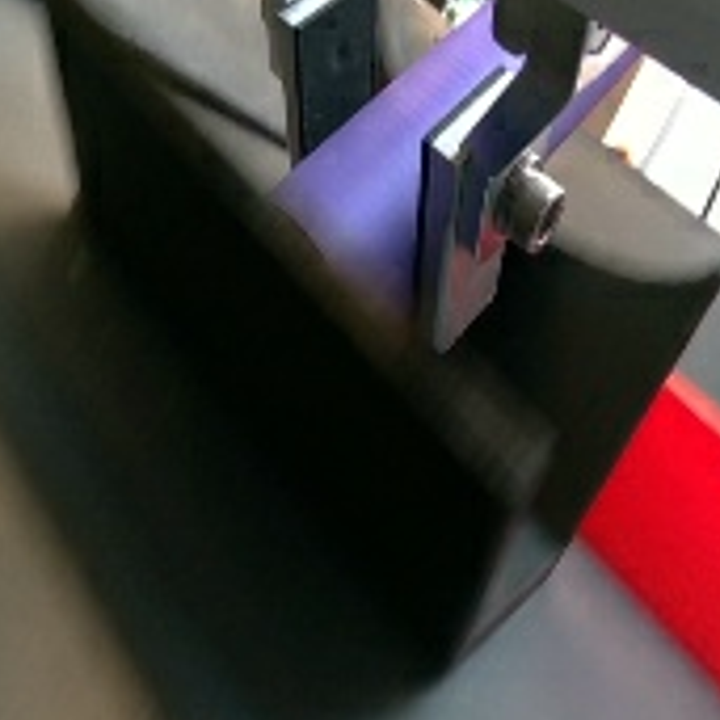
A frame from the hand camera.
> Give me the depth of the spot at pixel 178,515. (in metres)
approximately 0.100 m
> Measure the straight-line distance from the spot at pixel 355,258 to the spot at pixel 178,515. (in metres)
approximately 0.046 m
> Which one is more in the foreground, the spot at pixel 347,368 or the spot at pixel 355,258?
the spot at pixel 347,368
> What distance is the spot at pixel 174,153 from the camera at in metres?
approximately 0.108 m
> Checking: how far is the spot at pixel 258,372 from my camera right now in metres?
approximately 0.115 m
